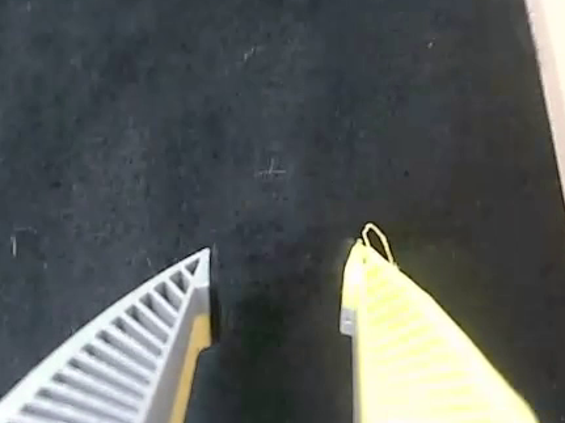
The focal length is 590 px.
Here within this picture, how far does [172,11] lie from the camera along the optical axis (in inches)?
5.64

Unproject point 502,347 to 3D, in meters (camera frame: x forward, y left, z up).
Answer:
(0.138, -0.049, -0.030)

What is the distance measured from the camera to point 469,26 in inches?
5.68

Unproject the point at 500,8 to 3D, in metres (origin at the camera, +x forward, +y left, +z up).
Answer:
(0.145, -0.052, 0.049)

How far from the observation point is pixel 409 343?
10.0 centimetres

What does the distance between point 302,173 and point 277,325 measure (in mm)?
35

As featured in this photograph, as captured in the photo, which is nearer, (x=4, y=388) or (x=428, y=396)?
(x=428, y=396)

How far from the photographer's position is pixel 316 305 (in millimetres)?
138

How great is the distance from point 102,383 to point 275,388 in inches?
2.18

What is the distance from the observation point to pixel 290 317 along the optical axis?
137mm

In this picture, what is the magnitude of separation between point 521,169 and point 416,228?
2.8 centimetres

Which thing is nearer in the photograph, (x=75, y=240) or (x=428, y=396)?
(x=428, y=396)

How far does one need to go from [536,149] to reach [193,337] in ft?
0.296

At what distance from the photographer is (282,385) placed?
5.37 inches

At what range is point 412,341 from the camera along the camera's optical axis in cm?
10.0

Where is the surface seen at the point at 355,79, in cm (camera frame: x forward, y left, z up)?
(14.3, -1.8, 3.2)

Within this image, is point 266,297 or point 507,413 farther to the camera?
point 266,297

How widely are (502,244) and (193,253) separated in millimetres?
71

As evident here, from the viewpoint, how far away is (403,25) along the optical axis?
0.472 ft

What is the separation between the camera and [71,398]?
0.086 m

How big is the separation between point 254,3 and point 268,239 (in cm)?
5.8
